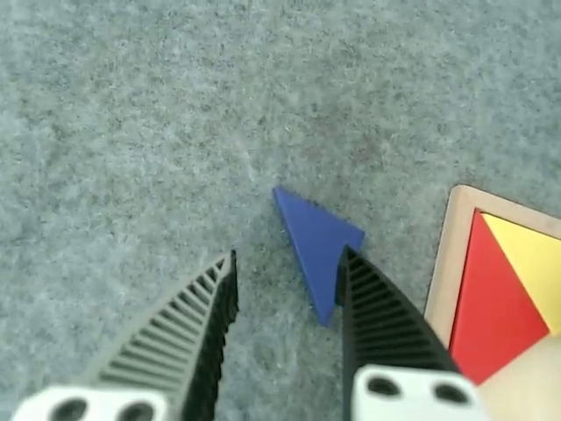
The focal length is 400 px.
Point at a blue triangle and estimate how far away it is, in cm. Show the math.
Location: (320, 234)
Edges: (297, 257), (364, 233)
Size in pixels = √((364 - 297)² + (257 - 233)²) = 71 px
True size ≈ 3.4 cm
Depth = focal length · true size / size in pixels = 400 · 3.4 / 71 = 19.2 cm
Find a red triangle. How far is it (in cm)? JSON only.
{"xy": [497, 324], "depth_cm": 19.0}
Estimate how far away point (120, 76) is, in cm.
19.4
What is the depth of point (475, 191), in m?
0.206
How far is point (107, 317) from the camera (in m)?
0.169
